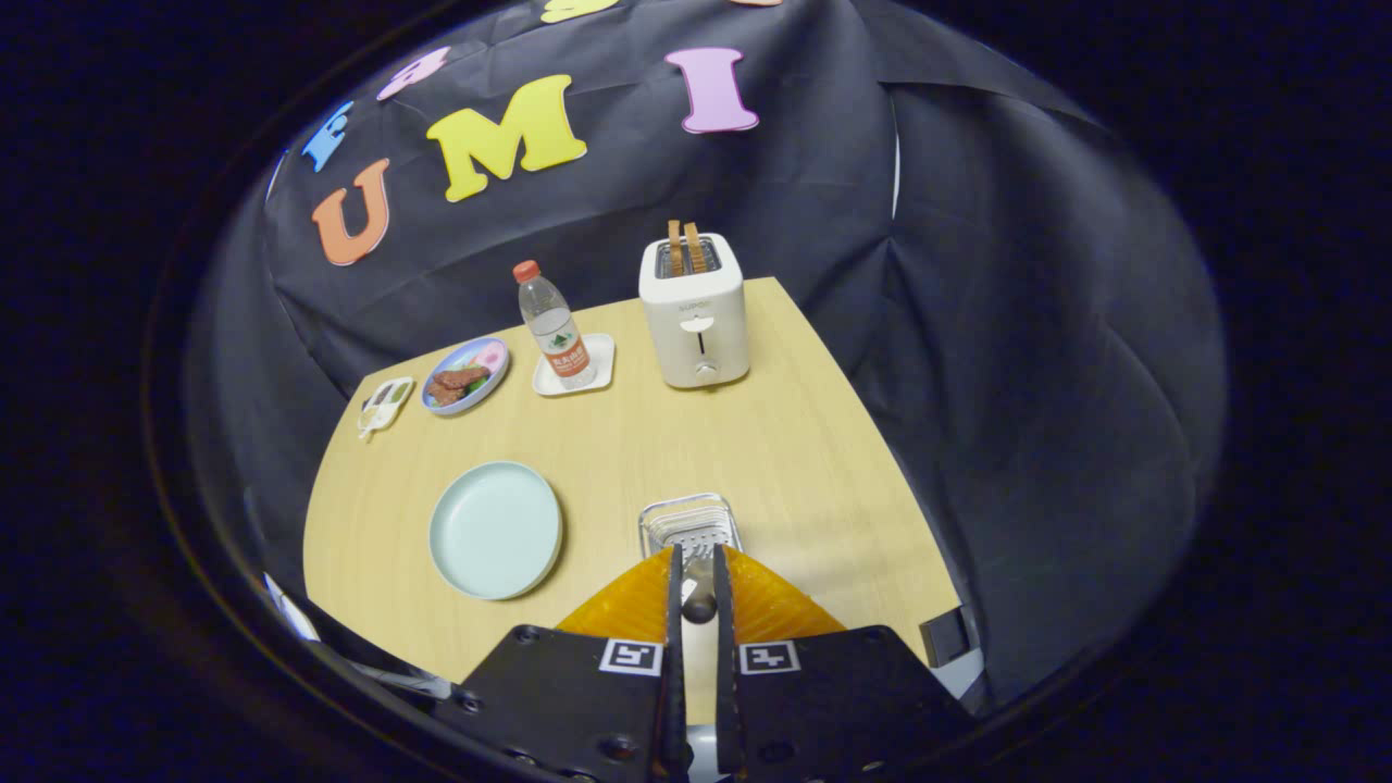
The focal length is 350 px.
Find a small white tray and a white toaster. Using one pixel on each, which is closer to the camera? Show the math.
Small white tray: at (548, 387), depth ≈ 51.7 cm
White toaster: at (693, 300), depth ≈ 36.9 cm
Compare the depths: 36.9 < 51.7
Closer to the camera: white toaster
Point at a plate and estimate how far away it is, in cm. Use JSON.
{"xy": [495, 520], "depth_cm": 35.2}
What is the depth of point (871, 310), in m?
0.88
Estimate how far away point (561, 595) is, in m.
0.29
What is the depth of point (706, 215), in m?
0.67
